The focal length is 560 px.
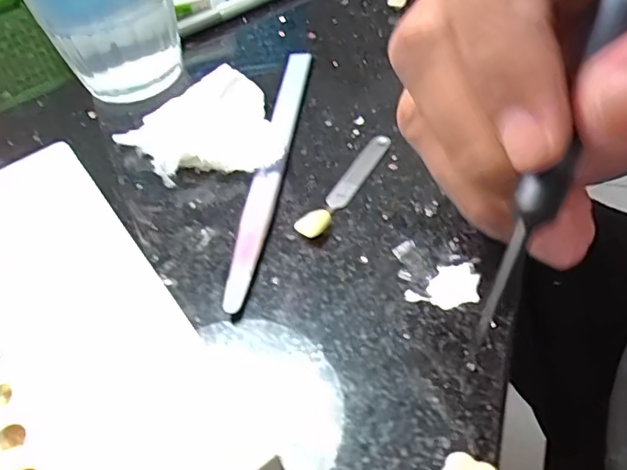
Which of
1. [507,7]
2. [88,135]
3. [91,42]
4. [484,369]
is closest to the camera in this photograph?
[507,7]

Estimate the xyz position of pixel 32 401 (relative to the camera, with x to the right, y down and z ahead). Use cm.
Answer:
(-7.2, 4.3, 14.5)

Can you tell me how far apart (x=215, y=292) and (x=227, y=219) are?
3.2cm

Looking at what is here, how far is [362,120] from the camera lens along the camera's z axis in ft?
0.724

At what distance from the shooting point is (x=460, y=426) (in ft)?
0.441

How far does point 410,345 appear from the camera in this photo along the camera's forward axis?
151 mm

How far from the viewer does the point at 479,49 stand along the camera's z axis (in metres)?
0.101

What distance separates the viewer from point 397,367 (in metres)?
0.147

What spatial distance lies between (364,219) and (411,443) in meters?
0.074

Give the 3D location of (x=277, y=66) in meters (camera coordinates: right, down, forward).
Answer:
(-0.018, -0.083, 0.277)

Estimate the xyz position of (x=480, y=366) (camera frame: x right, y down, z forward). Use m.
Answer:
(0.043, 0.034, 0.144)

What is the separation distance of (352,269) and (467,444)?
60mm

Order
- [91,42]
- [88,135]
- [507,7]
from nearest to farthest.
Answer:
[507,7]
[88,135]
[91,42]

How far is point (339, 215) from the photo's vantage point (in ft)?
0.613

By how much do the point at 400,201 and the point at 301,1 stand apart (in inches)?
6.50

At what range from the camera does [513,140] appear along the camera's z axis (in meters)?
0.103

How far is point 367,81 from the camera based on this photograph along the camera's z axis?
239mm

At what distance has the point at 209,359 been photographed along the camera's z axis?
0.153 m

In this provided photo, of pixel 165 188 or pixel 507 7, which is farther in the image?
pixel 165 188

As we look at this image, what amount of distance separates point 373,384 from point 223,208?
86 millimetres

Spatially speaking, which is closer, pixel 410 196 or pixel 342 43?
pixel 410 196

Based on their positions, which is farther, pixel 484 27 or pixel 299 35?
pixel 299 35

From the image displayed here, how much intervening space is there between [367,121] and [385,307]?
88 mm
